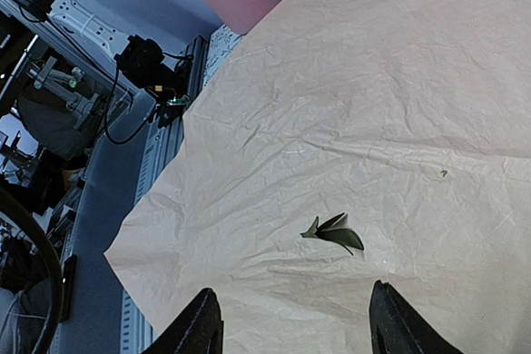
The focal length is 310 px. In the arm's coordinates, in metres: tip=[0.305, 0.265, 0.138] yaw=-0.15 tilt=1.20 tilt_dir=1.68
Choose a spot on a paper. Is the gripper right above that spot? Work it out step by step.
Paper: pixel (412, 106)
Spot straight below the gripper: (400, 319)
Offset right in the image ≈ 0.047 m
Offset up in the image ≈ 0.172 m
Image right, in the arm's axes = (cos(yaw), sin(yaw)) = (cos(-0.15), sin(-0.15)) = (0.989, -0.149)
Image up, in the arm's axes = (-sin(yaw), cos(yaw)) = (0.149, 0.989)
Move = offset right × image right + offset up × image up = 0.047 × (0.989, -0.149) + 0.172 × (0.149, 0.989) = (0.072, 0.163) m
New position = tip + move = (0.305, 0.265) + (0.072, 0.163) = (0.377, 0.428) m
Distance to move = √(0.072² + 0.163²) = 0.178 m
Lined up (within 0.02 m)? 0.178 ≥ 0.02, so no
